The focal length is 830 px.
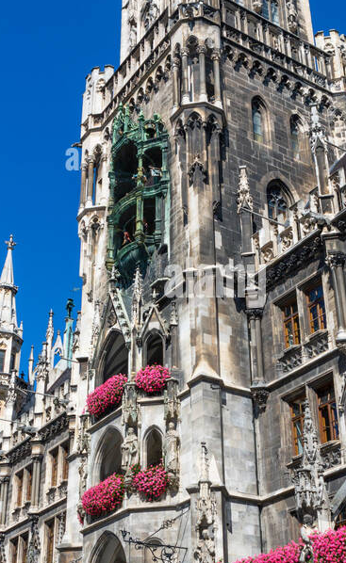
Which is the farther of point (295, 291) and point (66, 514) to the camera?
point (66, 514)

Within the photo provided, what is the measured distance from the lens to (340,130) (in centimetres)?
4085

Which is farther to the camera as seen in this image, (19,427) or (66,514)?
(19,427)

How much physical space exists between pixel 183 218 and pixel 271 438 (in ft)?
32.1

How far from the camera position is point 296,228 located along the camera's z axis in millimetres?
31041

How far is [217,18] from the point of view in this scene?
38084 mm

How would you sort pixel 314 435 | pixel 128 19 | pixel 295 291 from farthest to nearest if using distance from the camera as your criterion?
pixel 128 19 > pixel 295 291 > pixel 314 435

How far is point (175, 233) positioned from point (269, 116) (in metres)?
8.07

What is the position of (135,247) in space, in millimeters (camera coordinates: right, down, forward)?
(-1621, -1472, 36511)

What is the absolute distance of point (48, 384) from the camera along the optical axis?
51.6m

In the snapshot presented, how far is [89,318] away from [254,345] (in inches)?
436

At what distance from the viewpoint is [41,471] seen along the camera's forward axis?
45.4m

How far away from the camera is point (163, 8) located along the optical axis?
4372 cm

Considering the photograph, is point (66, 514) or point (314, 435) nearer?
point (314, 435)

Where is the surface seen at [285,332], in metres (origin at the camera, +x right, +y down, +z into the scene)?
(4.15, 1.91, 30.62)

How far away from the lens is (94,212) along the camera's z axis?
43.0 metres

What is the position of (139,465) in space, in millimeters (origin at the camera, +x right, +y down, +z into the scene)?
(-1239, 6752, 30323)

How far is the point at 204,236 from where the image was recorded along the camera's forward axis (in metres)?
32.6

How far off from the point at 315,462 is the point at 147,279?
1429cm

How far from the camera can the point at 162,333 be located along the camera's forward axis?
33.1 meters

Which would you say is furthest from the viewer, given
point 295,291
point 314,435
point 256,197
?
point 256,197

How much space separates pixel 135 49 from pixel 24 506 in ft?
83.7

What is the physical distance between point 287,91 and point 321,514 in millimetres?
23367
